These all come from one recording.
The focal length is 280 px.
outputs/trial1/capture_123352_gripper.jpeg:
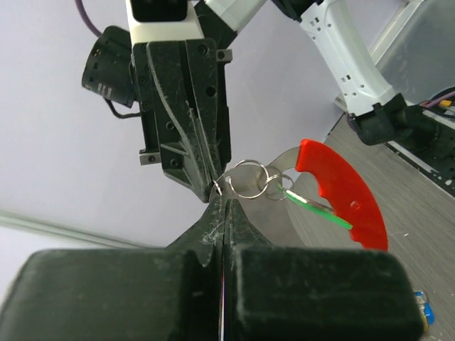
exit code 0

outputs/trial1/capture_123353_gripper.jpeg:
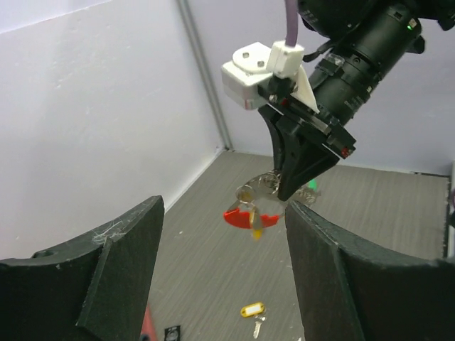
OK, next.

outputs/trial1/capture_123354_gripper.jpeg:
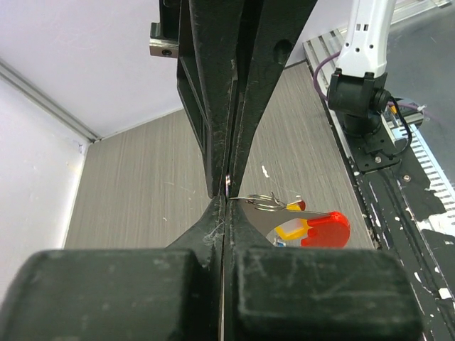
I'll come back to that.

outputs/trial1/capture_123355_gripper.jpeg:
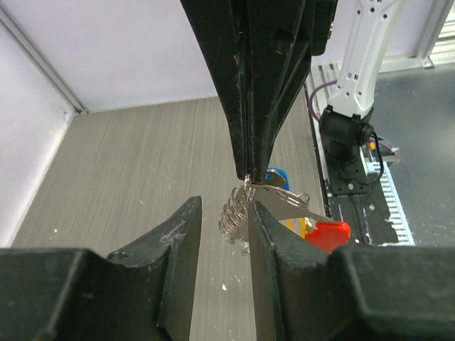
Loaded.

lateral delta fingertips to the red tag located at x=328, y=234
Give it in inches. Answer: 2.8 inches to the right, approximately.
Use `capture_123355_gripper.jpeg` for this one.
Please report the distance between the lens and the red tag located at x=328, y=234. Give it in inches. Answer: That's 7.4 inches.
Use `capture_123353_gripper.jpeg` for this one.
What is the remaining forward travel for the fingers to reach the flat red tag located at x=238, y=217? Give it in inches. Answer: About 3.3 inches.
